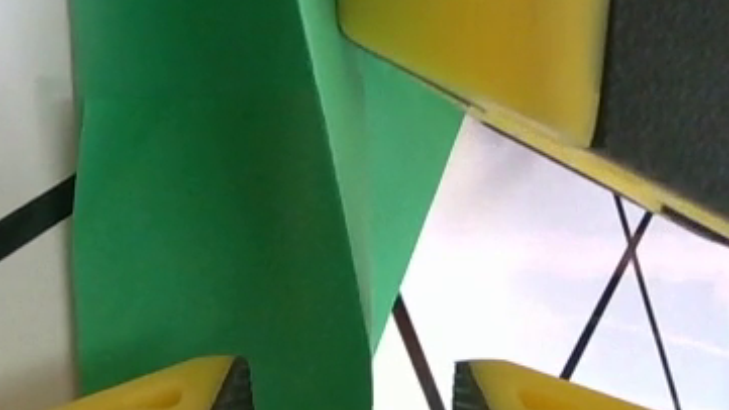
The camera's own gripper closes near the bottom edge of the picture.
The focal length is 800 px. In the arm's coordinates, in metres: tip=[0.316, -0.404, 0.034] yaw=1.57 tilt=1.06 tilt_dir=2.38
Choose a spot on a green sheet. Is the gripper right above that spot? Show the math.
Green sheet: pixel (261, 164)
Where the gripper would land: (326, 391)
Error right in the image ≈ -0.008 m
Error up in the image ≈ 0.027 m
Image right, in the arm's axes = (cos(yaw), sin(yaw)) = (cos(1.57), sin(1.57)) = (0.001, 1.000)
Image up, in the arm's axes = (-sin(yaw), cos(yaw)) = (-1.000, 0.001)
Move = error right × image right + error up × image up = -0.008 × (0.001, 1.000) + 0.027 × (-1.000, 0.001) = (-0.027, -0.008) m
New position = tip + move = (0.316, -0.404) + (-0.027, -0.008) = (0.289, -0.412) m
Length of the move = √((-0.027)² + (-0.008)²) = 0.028 m
Lined up (within 0.02 m)? 0.028 ≥ 0.02, so no
